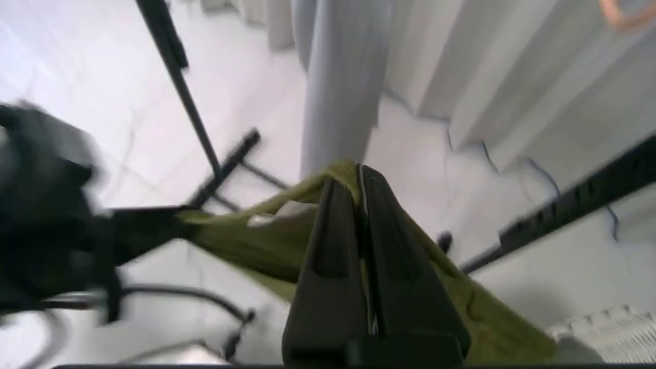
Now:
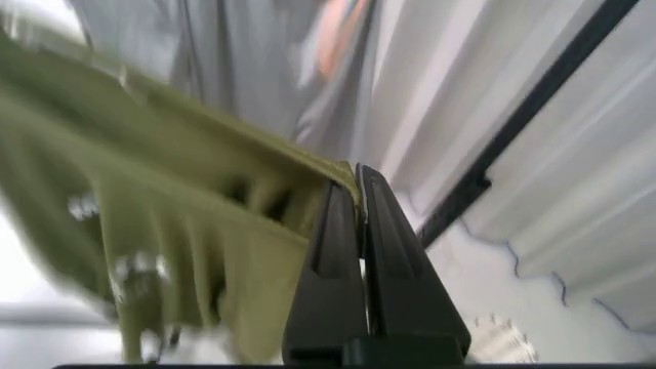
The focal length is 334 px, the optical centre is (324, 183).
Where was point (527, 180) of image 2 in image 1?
[649, 131]
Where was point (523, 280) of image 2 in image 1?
[625, 245]
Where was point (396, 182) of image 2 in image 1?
[472, 138]
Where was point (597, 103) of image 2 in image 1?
out of view
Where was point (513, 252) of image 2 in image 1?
[612, 213]
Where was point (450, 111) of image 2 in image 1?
[552, 50]
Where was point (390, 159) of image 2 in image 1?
[466, 112]
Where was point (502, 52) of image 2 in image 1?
out of view
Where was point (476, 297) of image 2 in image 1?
[567, 265]
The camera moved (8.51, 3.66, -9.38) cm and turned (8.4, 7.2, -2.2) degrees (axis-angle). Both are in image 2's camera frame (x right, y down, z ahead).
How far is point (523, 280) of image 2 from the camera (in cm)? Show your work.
Match in image 1: (625, 245)
Lens distortion: small
Without the rotation = (625, 245) rotated by (-8.4, -7.2, 2.2) degrees = (563, 299)
Parallax in x = 563 - 523 = 40 px
Pixels from centre = 563 - 324 = 239 px
Depth = (focal length * move right - pixels from centre * move ahead) / parallax = (334 * 8.51 - 239 * (-9.38)) / 40 = (2842.34 - (-2241.82)) / 40 = 5084.16 / 40 = 127.1 cm
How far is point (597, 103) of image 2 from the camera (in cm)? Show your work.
Match in image 1: out of view, so can't triangulate
Depth by eye ~ 83.7 cm
